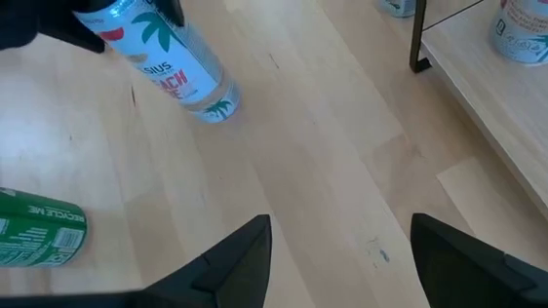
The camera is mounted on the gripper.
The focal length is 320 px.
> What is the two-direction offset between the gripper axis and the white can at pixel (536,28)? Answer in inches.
Go 5.3 inches to the right and 2.9 inches up.
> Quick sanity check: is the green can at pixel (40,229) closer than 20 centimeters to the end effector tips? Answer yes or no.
no
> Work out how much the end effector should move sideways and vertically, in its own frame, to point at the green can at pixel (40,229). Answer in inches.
The in-plane displacement from the gripper axis to the green can at pixel (40,229) amounts to 9.7 inches to the left and 3.3 inches down.
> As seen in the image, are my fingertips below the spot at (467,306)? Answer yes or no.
No.
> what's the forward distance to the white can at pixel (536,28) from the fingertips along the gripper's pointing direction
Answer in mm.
It's 131 millimeters.
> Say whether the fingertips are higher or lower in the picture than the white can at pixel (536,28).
The fingertips are lower in the picture.
